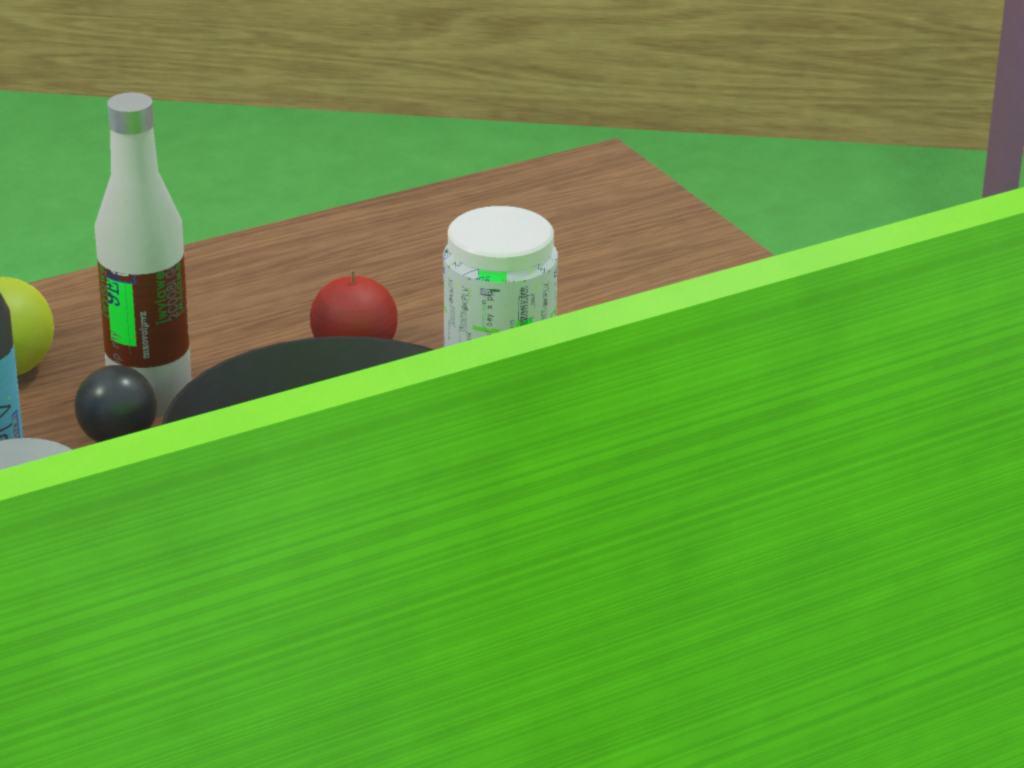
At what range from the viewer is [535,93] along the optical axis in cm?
443.4

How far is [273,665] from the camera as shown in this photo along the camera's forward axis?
1.128 meters

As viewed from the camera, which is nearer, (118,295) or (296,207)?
(118,295)

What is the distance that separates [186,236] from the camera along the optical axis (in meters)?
4.107

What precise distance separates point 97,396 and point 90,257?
2.263 m

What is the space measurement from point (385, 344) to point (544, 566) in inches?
28.68

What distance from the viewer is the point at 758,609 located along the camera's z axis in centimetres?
126.7

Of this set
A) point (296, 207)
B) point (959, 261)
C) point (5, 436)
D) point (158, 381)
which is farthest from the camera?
point (296, 207)

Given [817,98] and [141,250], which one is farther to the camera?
[817,98]

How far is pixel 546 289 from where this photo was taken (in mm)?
1871

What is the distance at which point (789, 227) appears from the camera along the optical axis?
415.5cm

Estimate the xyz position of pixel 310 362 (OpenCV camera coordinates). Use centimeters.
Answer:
(-14.3, -1.5, 189.5)

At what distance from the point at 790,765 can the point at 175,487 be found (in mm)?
416

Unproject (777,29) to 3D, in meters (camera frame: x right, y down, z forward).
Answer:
(0.431, -0.575, 4.325)

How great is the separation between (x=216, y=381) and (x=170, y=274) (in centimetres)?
8.2

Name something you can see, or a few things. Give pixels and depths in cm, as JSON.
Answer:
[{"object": "ball", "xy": [114, 403], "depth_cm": 181.9}]

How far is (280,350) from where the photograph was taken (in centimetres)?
188.8

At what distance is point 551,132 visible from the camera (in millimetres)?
4433
